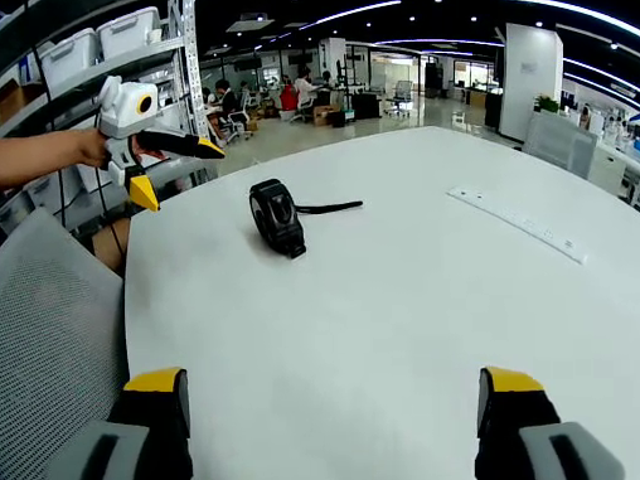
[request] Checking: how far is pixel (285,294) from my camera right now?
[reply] Roughly 29.4 centimetres.
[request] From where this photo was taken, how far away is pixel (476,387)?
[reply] Roughly 17.3 centimetres.
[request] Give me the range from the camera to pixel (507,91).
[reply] Roughly 356.8 centimetres.
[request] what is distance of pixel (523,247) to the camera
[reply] Roughly 31.3 centimetres.
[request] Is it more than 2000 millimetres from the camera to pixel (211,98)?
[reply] Yes.
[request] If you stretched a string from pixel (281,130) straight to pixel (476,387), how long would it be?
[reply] Roughly 508.0 centimetres.
